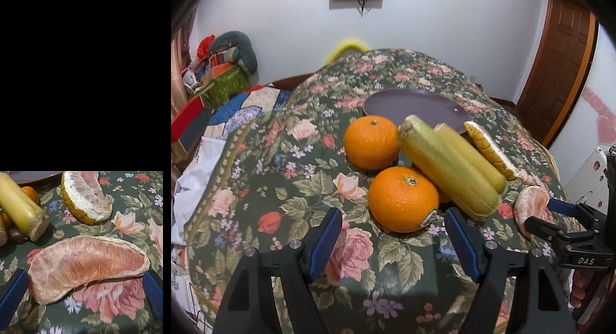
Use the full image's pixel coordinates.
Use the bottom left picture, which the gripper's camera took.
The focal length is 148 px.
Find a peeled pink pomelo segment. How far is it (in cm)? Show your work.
Pixel: (86, 267)
Endpoints: (76, 235), (91, 282)
Size in pixels = sqrt((91 - 76)^2 + (282 - 235)^2) = 49 px
Physical size ≈ 3.9 cm
Distance from the camera = focal length * physical size / size in pixels = 148 * 3.9 / 49 = 11.8 cm
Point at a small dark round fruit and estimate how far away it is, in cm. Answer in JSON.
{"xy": [15, 234], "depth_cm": 15.7}
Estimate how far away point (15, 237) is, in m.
0.16
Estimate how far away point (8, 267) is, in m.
0.14
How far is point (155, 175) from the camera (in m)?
0.21
